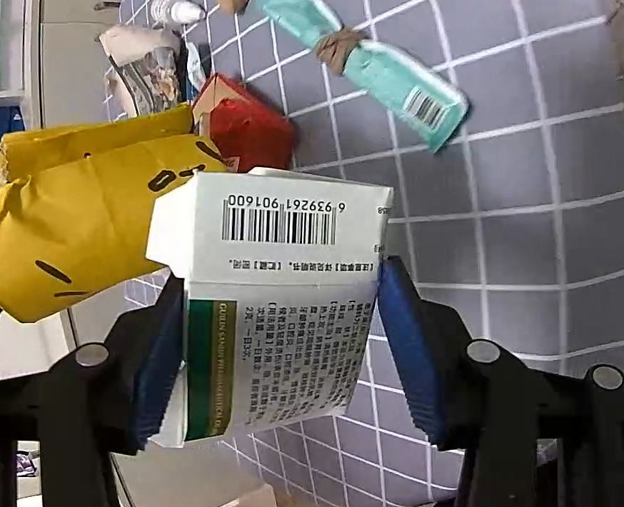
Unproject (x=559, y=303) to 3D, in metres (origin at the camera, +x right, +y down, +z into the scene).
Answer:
(0.103, 0.026, 0.165)

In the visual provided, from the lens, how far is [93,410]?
0.07m

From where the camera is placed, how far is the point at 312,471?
332 millimetres

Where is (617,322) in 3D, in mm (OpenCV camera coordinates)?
(128, 37, 153)

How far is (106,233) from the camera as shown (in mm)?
135

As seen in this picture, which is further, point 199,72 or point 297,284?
point 199,72

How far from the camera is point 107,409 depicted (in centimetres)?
7.0

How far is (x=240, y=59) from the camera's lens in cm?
28.0

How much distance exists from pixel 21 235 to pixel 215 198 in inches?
2.97

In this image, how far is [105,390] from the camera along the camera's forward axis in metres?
0.07

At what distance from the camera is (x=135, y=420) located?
2.76 inches

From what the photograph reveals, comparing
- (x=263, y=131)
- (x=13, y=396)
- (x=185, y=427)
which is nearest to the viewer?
(x=13, y=396)

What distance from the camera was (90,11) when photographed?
0.69 metres

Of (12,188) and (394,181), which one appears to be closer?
(12,188)

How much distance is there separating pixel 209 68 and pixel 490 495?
328 mm

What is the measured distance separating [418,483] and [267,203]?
231mm

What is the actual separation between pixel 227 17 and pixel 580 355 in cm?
30.4
